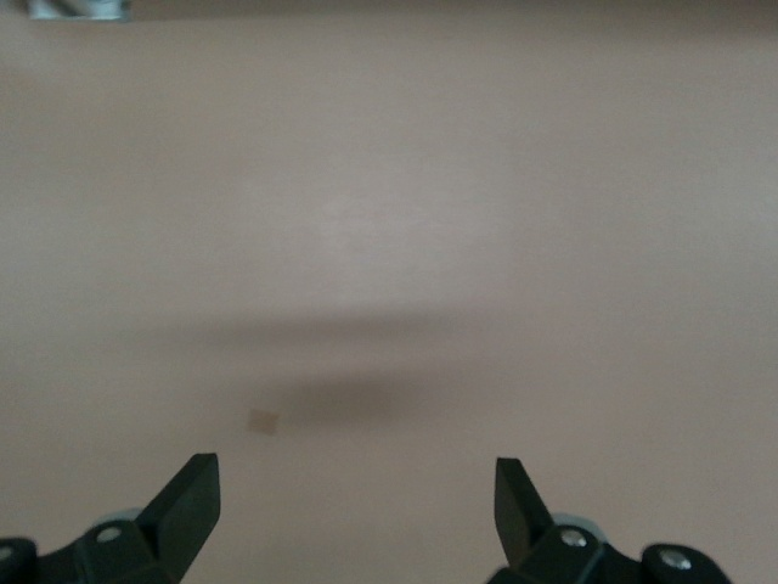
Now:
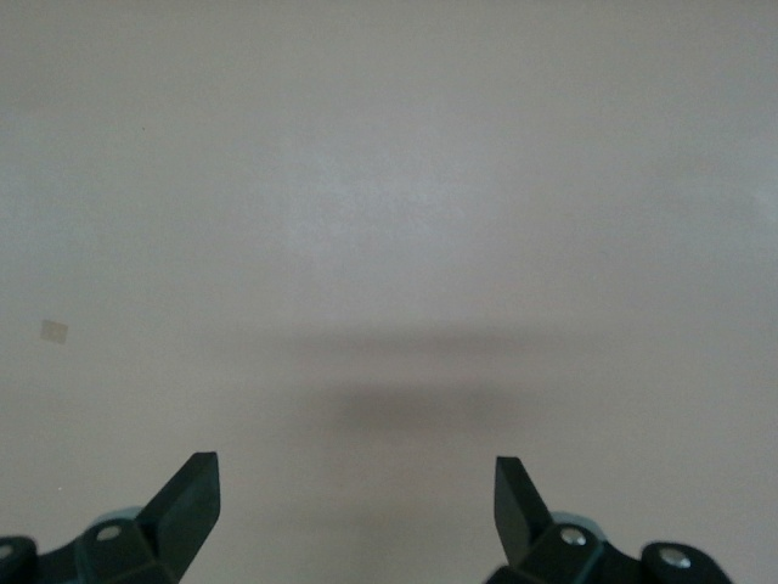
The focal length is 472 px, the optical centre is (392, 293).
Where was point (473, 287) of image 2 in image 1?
[707, 348]
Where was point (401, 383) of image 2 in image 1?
[637, 452]
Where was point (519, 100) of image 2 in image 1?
[749, 155]
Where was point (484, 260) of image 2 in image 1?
[717, 320]
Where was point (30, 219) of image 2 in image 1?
[237, 300]
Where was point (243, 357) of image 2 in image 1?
[474, 435]
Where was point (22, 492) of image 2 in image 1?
out of view
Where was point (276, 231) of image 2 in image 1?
[507, 300]
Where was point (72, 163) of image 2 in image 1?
[283, 236]
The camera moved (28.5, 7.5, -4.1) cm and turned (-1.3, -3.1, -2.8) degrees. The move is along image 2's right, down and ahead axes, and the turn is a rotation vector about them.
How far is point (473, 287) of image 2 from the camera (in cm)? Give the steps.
Same point in image 1: (707, 348)
Lens distortion: small
Without the rotation = (707, 348) rotated by (1.3, 3.1, 2.8) degrees = (741, 356)
Disparity in x = 741 − 473 = 268 px
Pixels from centre = 741 − 392 = 349 px
Depth = (focal length × move right − pixels from centre × move ahead) ÷ disparity = (472 × 28.5 − 349 × (-4.1)) ÷ 268 = (13452 − (-1430.9)) ÷ 268 = 14882.9 ÷ 268 = 55.5 cm
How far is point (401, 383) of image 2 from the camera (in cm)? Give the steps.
Same point in image 1: (637, 452)
Lens distortion: small
Without the rotation = (637, 452) rotated by (1.3, 3.1, 2.8) degrees = (660, 457)
Disparity in x = 660 − 401 = 259 px
Pixels from centre = 660 − 392 = 268 px
Depth = (focal length × move right − pixels from centre × move ahead) ÷ disparity = (472 × 28.5 − 268 × (-4.1)) ÷ 259 = (13452 − (-1098.8)) ÷ 259 = 14550.8 ÷ 259 = 56.2 cm
